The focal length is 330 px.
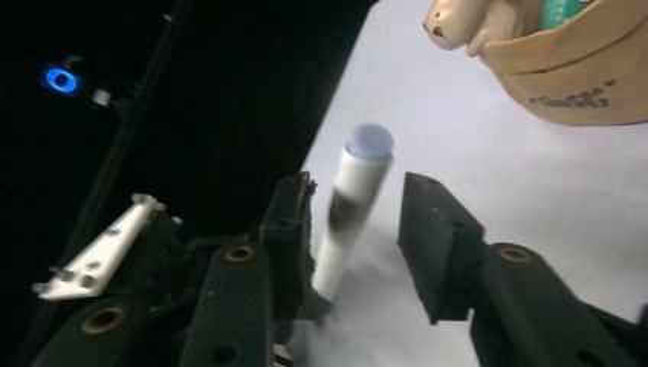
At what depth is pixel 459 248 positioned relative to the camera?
0.240 ft

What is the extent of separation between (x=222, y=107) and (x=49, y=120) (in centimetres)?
45.9

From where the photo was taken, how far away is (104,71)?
0.94 metres

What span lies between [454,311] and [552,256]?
4.53 inches

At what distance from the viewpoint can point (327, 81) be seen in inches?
43.41

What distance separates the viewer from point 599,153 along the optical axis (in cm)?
16.1

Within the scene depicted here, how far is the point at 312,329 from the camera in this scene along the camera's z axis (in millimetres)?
327

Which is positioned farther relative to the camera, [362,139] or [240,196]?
[240,196]

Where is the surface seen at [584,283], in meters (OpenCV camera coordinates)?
(0.115, 0.044, 0.146)

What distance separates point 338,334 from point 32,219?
1.03 metres

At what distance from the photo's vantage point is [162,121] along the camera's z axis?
0.99m

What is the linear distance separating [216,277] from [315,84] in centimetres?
108.9

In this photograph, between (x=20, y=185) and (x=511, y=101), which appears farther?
(x=20, y=185)

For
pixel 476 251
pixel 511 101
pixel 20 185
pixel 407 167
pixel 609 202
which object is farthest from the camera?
pixel 20 185

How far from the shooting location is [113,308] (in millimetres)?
56

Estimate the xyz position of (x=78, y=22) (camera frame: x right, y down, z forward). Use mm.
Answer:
(-672, -442, 905)

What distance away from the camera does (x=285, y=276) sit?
0.251ft

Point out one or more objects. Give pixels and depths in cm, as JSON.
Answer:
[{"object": "tan holder", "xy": [581, 69], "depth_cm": 12.9}]
